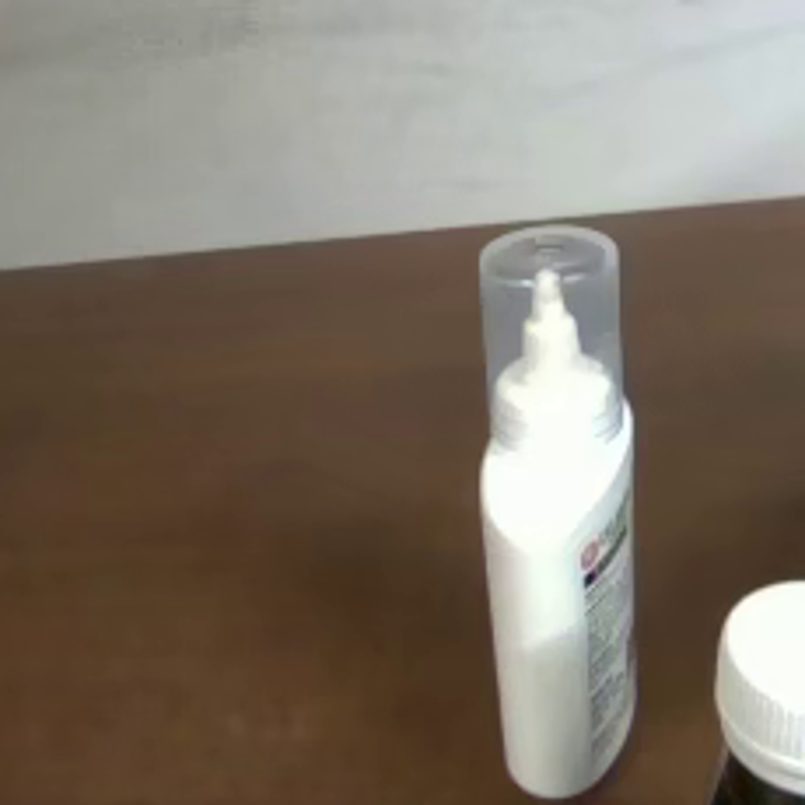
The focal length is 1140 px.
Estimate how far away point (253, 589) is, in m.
0.39
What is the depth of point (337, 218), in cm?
65.4
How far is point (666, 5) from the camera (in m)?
0.56
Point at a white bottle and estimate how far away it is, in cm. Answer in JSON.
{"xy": [558, 463], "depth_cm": 24.5}
